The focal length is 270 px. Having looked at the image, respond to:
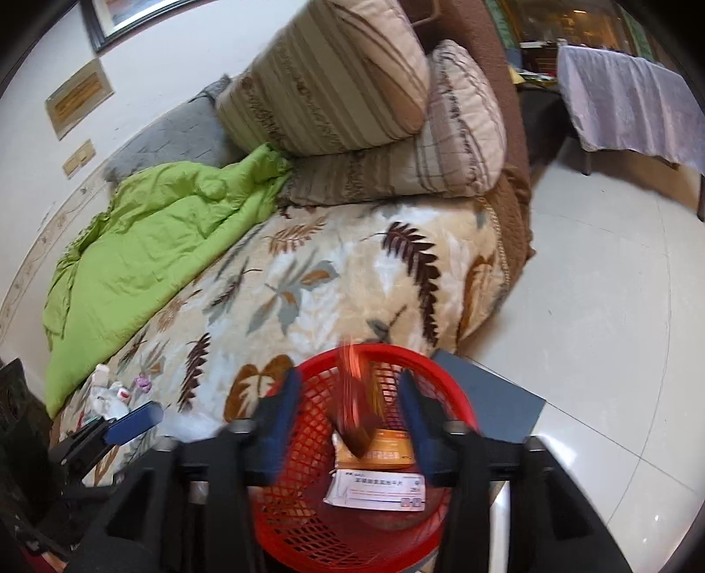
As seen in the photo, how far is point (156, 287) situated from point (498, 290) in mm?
857

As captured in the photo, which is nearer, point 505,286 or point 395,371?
point 395,371

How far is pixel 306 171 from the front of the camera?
654mm

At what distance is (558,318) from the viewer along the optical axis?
589 mm

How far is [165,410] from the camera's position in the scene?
12.37 inches

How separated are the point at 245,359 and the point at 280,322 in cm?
6.6

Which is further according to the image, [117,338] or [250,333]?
[117,338]

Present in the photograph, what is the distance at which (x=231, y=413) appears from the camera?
27.7cm

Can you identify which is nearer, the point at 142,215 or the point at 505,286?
the point at 505,286

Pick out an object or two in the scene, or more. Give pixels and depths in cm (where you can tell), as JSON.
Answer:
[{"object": "orange box", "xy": [392, 445]}, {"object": "green quilt", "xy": [146, 260], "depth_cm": 66.8}]

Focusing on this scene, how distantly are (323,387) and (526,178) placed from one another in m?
0.52

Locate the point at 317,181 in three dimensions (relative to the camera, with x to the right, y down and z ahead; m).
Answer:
(-0.073, -0.302, 0.611)

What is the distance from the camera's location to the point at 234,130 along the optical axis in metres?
0.72

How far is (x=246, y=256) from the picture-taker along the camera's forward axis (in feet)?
1.94

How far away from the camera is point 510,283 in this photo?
47.7cm

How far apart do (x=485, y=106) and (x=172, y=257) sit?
86.2 cm

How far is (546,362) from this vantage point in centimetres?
53.3

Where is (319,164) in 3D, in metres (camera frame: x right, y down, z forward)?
(-0.073, -0.356, 0.617)
